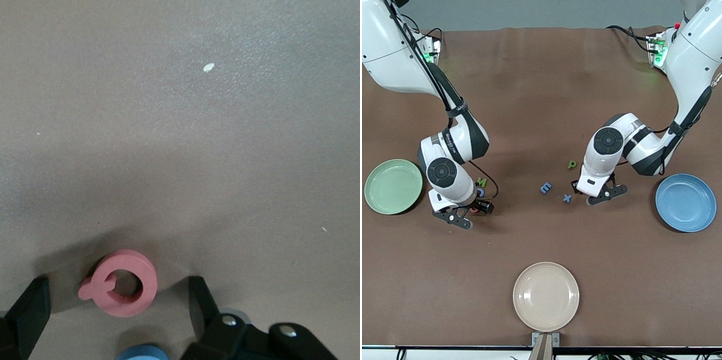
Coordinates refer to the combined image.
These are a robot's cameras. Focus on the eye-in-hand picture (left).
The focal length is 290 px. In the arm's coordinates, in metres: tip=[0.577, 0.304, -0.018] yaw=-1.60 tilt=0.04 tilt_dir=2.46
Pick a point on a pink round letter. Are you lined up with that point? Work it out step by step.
Pink round letter: pixel (122, 283)
Where the gripper would land: (119, 287)
Gap right in the image ~ 0.003 m
Gap up in the image ~ 0.008 m
Image right, in the arm's axes = (cos(yaw), sin(yaw)) = (cos(-1.60), sin(-1.60)) = (-0.029, -1.000)
Image up, in the arm's axes = (-sin(yaw), cos(yaw)) = (1.000, -0.029)
Move = gap right * image right + gap up * image up = 0.003 * (-0.029, -1.000) + 0.008 * (1.000, -0.029) = (0.008, -0.003) m
New position = tip + move = (0.577, 0.304) + (0.008, -0.003) = (0.585, 0.301) m
Distance to move = sqrt(0.008**2 + (-0.003)**2) = 0.009 m
Lined up (within 0.02 m)? 0.009 < 0.02, so yes
